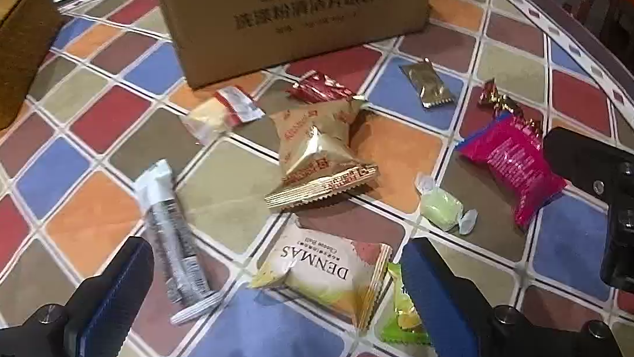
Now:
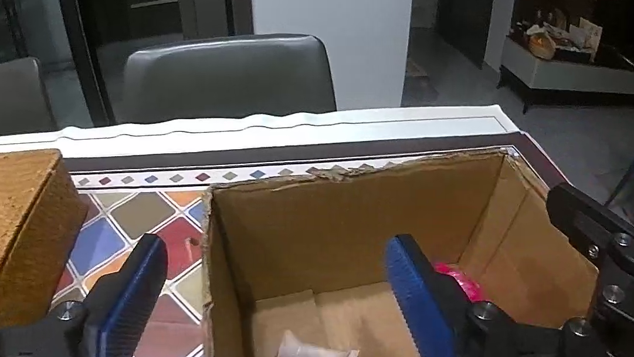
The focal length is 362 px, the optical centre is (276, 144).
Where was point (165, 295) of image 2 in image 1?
[127, 32]
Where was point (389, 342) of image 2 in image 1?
hidden
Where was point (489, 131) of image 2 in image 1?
out of view
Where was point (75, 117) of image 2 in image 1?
hidden
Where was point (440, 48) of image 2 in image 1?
out of view
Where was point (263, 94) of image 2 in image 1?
out of view
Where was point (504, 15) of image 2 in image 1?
out of view
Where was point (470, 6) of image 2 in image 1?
out of view
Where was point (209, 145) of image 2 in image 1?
out of view
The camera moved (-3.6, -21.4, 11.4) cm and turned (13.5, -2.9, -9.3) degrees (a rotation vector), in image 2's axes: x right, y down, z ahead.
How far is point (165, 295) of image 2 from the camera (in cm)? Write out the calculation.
Same point in image 1: (127, 32)
Lens distortion: too large to triangulate
Depth by eye ≈ 32.3 cm
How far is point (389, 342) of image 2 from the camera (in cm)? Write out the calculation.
Same point in image 1: hidden, so can't triangulate
Depth by eye ≈ 26.7 cm
